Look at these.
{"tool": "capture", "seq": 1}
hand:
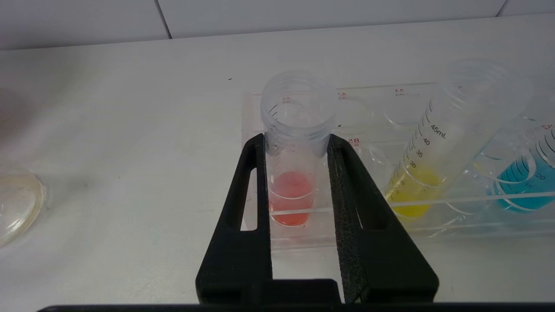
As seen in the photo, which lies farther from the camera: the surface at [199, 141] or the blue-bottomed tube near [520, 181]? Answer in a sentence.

The surface at [199, 141] is deeper.

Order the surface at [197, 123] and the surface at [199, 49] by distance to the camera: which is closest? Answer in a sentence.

That's the surface at [197, 123].

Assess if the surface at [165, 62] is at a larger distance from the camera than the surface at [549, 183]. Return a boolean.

true

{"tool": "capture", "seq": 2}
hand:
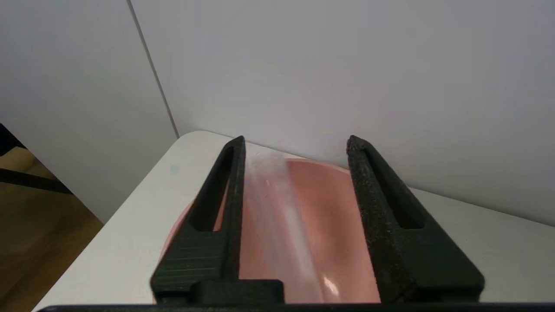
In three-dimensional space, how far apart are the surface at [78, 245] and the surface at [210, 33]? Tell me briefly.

Just about 115.8 cm.

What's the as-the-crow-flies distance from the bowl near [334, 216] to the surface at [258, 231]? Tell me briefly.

Roughly 5.9 cm in a straight line.

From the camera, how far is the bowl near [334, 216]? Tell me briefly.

About 21.4 cm.

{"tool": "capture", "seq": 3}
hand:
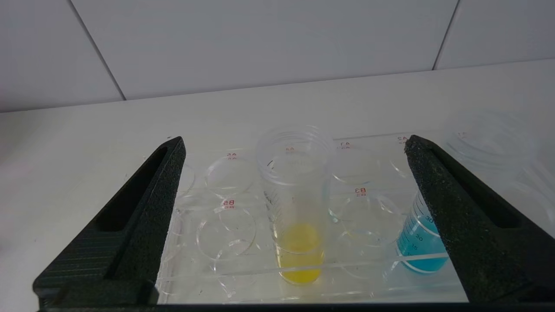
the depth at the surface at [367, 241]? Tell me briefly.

21.1 cm from the camera.

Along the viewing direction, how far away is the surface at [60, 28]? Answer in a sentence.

It's 29.6 cm away.

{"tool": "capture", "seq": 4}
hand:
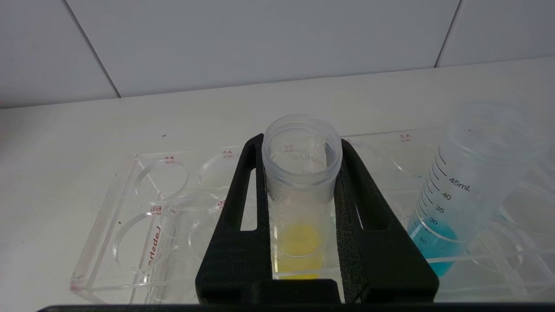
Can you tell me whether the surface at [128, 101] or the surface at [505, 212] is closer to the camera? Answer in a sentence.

The surface at [505, 212] sits closer.

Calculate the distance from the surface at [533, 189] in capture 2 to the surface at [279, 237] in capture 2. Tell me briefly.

roughly 22.0 cm

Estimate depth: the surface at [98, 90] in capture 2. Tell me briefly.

33.6 cm.

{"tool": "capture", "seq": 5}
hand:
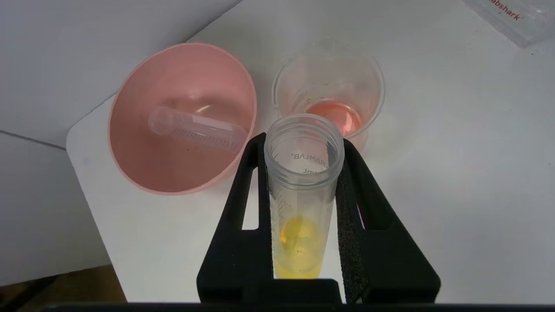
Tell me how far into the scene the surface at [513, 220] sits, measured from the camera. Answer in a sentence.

That's 25.2 cm.

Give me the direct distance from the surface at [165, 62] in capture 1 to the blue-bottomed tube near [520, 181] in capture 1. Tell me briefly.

roughly 33.4 cm

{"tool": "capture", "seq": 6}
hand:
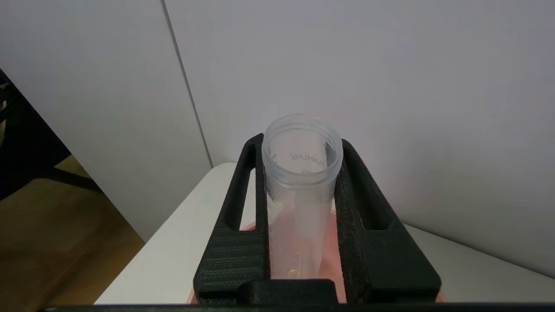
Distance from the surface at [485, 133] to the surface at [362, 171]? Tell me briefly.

Close to 13.4 cm.

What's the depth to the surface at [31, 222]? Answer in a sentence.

I'd estimate 123.8 cm.

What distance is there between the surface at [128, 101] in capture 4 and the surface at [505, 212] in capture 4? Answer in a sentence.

It's about 39.8 cm.

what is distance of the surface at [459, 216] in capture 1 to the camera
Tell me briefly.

About 20.6 cm.

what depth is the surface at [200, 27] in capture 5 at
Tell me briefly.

Estimated at 37.2 cm.

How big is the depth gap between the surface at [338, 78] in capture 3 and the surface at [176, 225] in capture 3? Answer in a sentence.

Depth difference is 12.5 cm.

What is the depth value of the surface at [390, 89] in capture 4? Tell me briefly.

Roughly 32.6 cm from the viewpoint.

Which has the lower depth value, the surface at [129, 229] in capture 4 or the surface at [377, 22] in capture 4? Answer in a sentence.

It's the surface at [129, 229] in capture 4.

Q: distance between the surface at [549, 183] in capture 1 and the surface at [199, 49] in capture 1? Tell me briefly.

~32.7 cm

